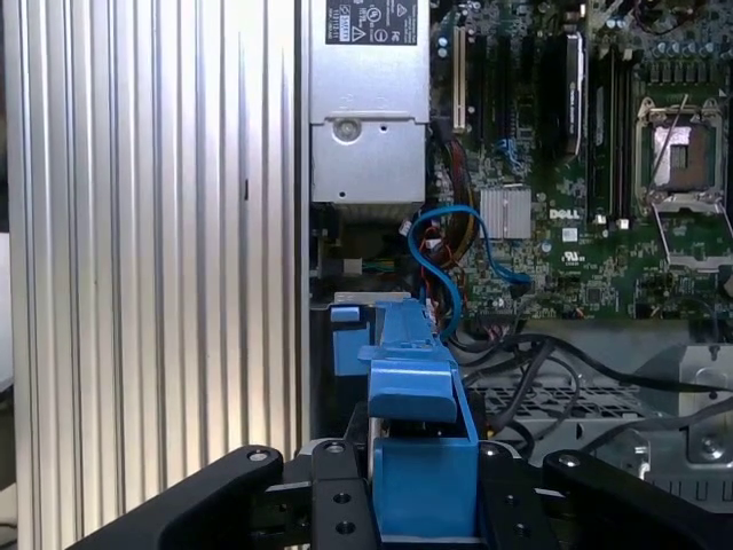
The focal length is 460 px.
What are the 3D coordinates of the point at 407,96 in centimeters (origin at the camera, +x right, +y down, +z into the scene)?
(2.3, -10.1, 24.8)

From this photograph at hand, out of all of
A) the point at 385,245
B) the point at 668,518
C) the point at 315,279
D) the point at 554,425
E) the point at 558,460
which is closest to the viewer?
the point at 668,518

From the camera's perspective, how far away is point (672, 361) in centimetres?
33.4

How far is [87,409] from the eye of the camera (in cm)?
40.0

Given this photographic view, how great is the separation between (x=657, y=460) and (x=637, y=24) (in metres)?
0.361

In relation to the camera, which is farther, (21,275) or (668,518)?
(21,275)

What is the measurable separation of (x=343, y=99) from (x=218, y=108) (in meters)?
0.203

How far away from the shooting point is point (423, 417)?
10.7 centimetres

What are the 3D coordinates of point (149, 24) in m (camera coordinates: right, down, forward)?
(-0.192, -0.228, 0.399)

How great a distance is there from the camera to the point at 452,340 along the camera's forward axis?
0.402m

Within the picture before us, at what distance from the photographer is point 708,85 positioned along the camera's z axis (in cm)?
39.9

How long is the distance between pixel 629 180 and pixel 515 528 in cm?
39.4

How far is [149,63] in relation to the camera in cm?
39.9

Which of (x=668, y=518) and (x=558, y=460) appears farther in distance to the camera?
(x=558, y=460)

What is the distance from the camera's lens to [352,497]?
0.306 feet

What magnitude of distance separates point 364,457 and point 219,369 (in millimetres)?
319

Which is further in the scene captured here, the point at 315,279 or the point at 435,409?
the point at 315,279

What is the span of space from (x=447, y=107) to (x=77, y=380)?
0.409 m

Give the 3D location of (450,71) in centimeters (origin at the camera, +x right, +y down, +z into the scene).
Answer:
(7.3, -18.0, 38.7)

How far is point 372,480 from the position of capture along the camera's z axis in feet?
0.344

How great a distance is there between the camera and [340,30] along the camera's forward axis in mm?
246

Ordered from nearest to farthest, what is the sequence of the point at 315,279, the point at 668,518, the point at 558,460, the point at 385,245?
1. the point at 668,518
2. the point at 558,460
3. the point at 315,279
4. the point at 385,245

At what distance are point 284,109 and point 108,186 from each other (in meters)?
0.171
